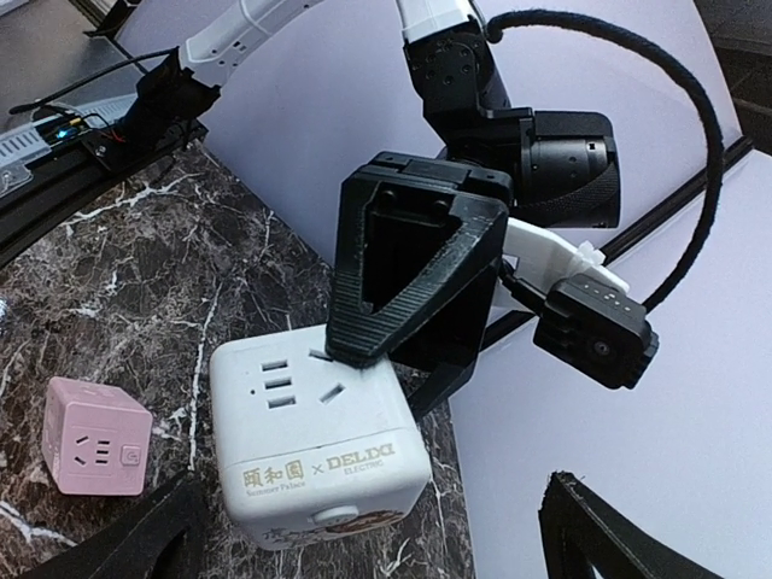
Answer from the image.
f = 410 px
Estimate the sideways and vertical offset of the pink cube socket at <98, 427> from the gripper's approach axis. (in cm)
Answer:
16.2 centimeters left, 6.9 centimeters down.
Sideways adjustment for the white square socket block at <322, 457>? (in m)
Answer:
0.014 meters left.
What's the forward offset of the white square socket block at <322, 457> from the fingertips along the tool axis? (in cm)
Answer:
0.9 centimeters.
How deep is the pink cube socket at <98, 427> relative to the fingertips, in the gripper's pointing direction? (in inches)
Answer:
3.1 inches.
